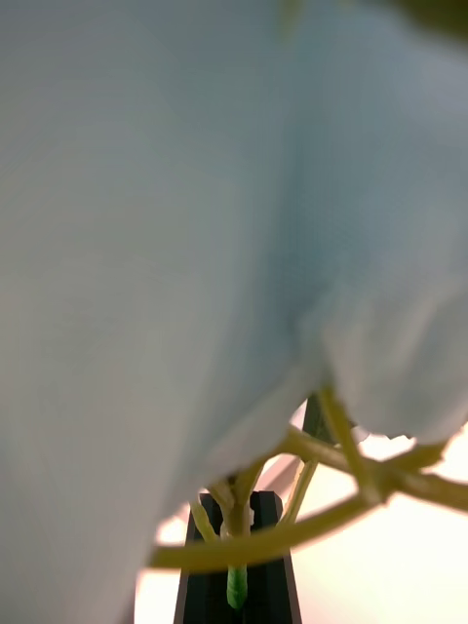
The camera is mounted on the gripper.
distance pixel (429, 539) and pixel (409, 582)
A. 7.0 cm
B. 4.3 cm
B
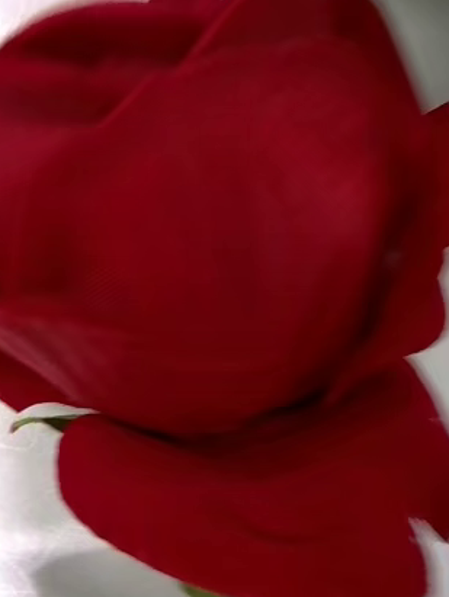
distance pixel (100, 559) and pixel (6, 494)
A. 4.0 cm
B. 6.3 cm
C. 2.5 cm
C
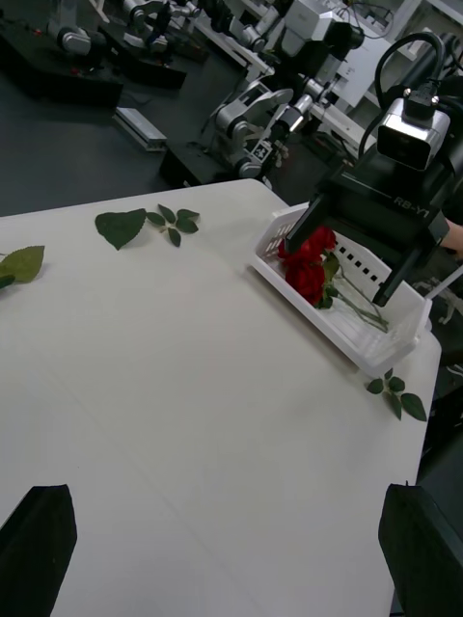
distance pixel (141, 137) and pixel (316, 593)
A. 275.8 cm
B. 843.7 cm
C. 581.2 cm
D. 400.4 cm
A
